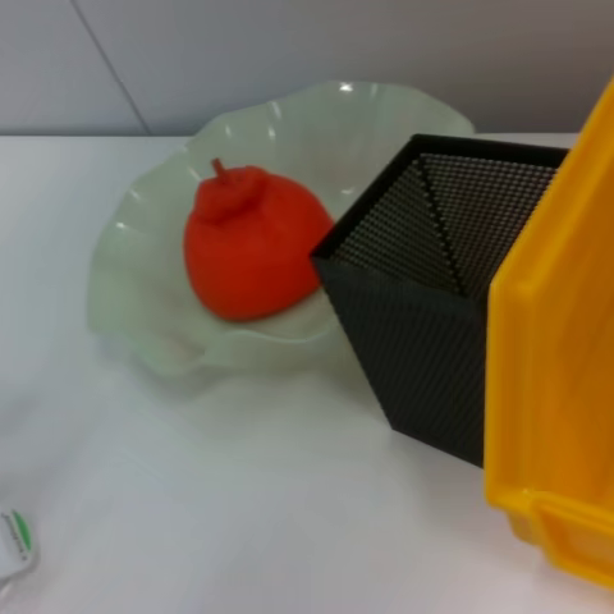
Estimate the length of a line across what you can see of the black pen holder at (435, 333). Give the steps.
Real size ~ 11.8 cm
Edge pixels: (384, 412), (458, 138)
Size in pixels = sqrt((458 - 384)**2 + (412 - 138)**2) = 284 px
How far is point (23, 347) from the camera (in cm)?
52.1
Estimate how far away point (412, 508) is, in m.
0.317
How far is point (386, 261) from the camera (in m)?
0.311
